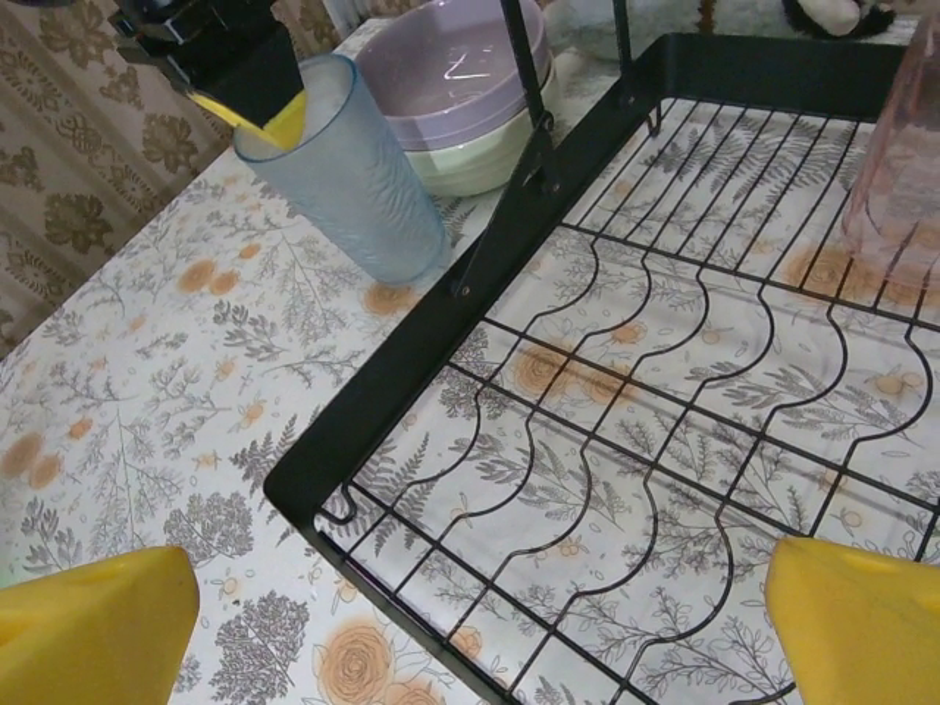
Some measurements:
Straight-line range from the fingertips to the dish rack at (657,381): 0.259 m.
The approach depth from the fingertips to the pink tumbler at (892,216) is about 0.214 m.
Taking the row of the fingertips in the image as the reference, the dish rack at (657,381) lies above it.
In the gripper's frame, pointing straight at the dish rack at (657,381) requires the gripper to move down.
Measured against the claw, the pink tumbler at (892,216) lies right.
